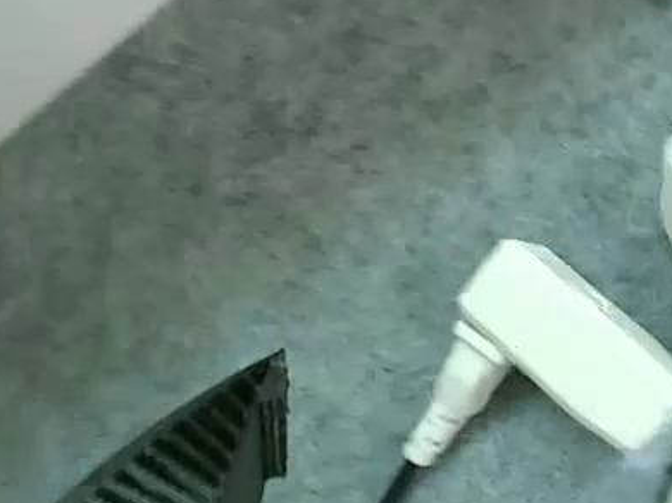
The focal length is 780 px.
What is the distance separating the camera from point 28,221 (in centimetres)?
24.9

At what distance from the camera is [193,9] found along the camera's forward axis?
0.774 ft

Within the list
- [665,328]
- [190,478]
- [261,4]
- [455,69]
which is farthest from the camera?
[261,4]

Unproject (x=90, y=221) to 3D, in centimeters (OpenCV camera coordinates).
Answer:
(-7.6, -0.9, 24.0)

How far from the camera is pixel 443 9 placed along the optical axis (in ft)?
0.677

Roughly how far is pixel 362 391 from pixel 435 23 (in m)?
0.098

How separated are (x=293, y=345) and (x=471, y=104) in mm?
78

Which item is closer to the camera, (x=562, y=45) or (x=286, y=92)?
(x=562, y=45)

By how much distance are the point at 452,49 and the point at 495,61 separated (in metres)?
0.012

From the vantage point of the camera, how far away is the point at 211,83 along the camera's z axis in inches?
9.04

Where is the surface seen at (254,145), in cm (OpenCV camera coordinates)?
(-2.3, -3.0, 22.1)

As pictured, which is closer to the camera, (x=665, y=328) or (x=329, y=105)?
(x=665, y=328)

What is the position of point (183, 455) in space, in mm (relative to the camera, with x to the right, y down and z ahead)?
(-21, 28, 104)

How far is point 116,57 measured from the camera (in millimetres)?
245

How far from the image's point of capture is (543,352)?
155 millimetres

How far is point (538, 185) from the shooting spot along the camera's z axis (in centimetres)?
19.1

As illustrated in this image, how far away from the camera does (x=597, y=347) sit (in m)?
0.151

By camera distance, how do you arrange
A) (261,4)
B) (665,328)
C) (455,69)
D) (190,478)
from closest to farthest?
(190,478) → (665,328) → (455,69) → (261,4)

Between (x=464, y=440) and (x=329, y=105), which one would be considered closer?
(x=464, y=440)

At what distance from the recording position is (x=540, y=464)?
7.20 inches

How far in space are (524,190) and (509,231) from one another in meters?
0.011

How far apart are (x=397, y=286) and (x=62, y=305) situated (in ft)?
0.355

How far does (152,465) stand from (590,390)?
8.9 centimetres
